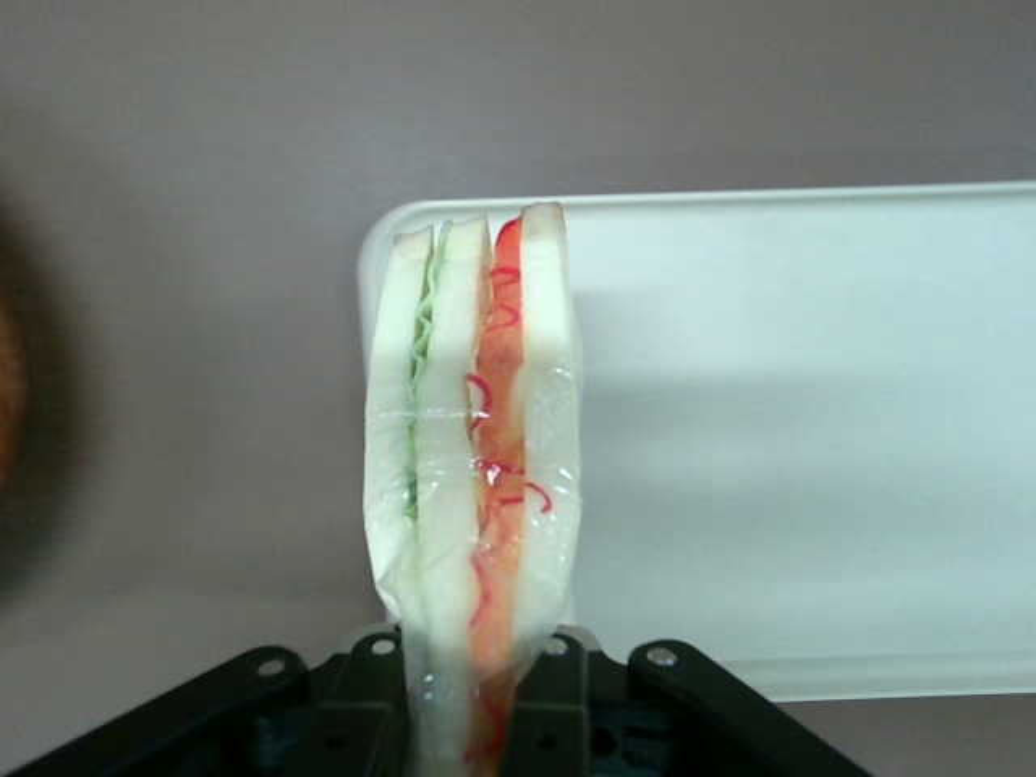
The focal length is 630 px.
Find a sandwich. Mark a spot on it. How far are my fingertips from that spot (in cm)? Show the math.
Where the fingertips would meet: at (475, 598), depth ≈ 16.3 cm
Sandwich: at (471, 488), depth ≈ 13.5 cm
Ahead = object depth - fingertip depth = 13.5 - 16.3 = -2.8 cm
Right of the fingertips ≈ 0.1 cm
Down from the fingertips ≈ -3.3 cm
Distance = √(ahead² + right² + down²) = √((-2.8)² + 0.1² + (-3.3)²) = 4.3 cm
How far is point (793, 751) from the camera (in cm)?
8.9
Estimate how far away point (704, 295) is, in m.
0.307
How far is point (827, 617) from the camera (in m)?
0.336
